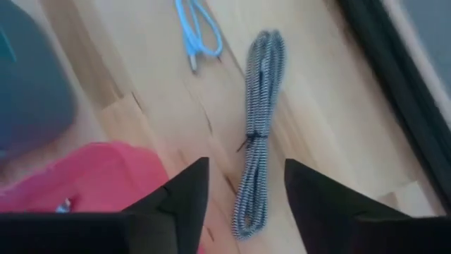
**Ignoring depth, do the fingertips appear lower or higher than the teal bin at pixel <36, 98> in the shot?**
lower

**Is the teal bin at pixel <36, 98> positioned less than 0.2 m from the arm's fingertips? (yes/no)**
yes

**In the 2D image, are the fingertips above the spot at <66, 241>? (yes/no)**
yes

